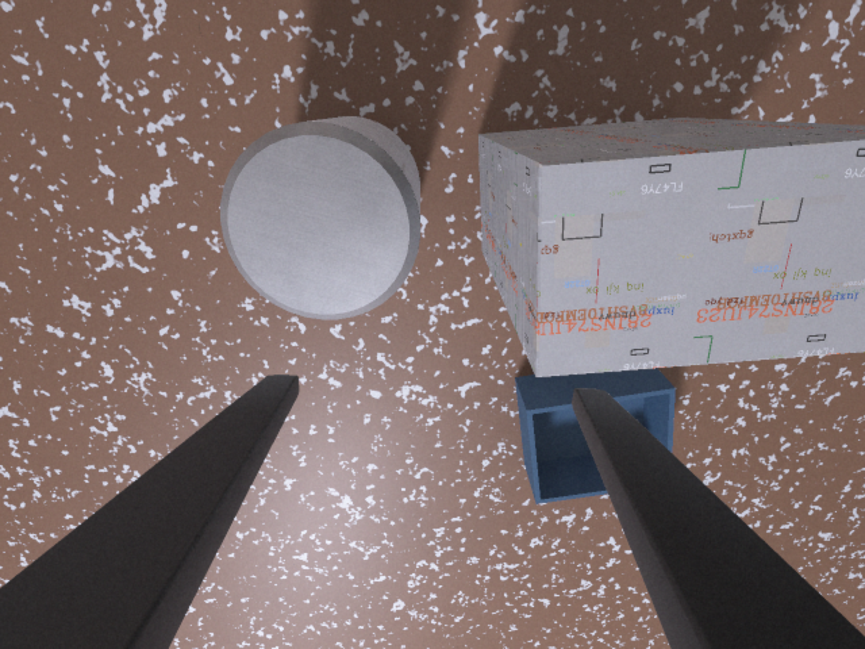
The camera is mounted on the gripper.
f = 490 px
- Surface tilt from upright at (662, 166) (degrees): 90
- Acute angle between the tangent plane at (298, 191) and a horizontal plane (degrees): 0
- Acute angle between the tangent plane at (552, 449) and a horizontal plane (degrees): 0
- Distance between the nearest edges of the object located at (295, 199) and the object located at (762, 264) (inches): 1.3
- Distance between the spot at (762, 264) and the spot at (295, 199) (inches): 6.0
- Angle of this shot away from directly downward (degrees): 24
